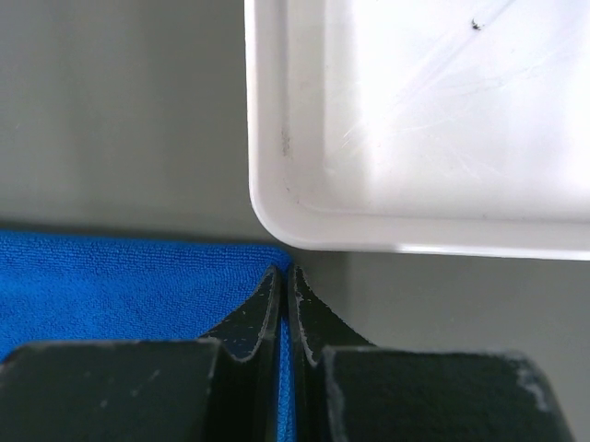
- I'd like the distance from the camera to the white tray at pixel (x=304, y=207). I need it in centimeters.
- Maybe 11.6 centimeters.
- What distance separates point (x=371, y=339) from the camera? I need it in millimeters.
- Somewhere near 154 millimeters.
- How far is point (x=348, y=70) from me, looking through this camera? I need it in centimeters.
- It's about 10.9 centimeters away.
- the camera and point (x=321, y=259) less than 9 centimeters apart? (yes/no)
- No.
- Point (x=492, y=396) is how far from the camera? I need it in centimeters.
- Maybe 3.1 centimeters.
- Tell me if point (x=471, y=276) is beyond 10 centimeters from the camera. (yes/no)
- Yes.
